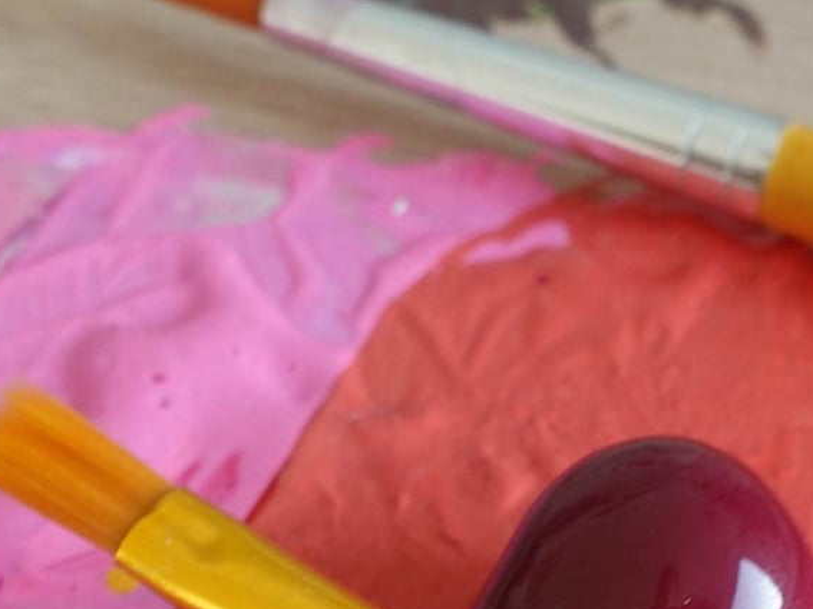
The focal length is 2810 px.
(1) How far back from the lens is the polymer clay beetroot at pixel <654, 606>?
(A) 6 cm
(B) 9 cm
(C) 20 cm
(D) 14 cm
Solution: D
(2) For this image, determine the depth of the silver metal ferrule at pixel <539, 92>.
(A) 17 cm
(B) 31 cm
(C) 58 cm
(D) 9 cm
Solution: A
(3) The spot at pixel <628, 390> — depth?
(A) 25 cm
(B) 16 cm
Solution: B
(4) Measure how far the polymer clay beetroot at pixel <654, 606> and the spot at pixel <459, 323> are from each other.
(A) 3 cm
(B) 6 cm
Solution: A
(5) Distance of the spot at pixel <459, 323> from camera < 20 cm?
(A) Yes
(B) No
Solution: A
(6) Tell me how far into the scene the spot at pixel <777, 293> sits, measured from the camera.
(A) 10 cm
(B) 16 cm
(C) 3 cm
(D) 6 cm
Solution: B
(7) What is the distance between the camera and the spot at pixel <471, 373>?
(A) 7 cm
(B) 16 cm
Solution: B
